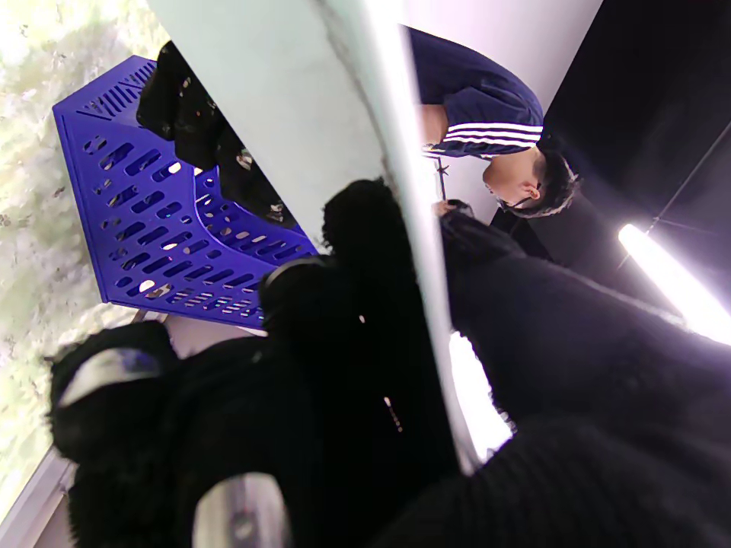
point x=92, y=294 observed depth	0.511 meters
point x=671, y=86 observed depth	3.007 meters
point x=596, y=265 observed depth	3.644 meters
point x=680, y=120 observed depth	2.947 meters
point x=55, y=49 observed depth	0.356 meters
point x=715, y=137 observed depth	2.711 meters
